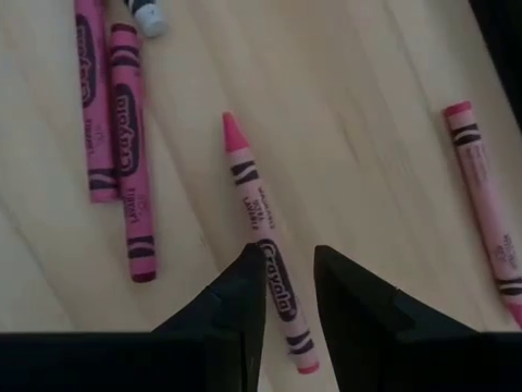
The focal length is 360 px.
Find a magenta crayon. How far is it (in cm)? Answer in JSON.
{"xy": [126, 70], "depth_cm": 11.4}
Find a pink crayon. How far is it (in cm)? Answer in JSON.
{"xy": [467, 139], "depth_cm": 13.3}
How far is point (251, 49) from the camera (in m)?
0.13
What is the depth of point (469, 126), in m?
0.13
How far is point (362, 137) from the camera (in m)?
0.13
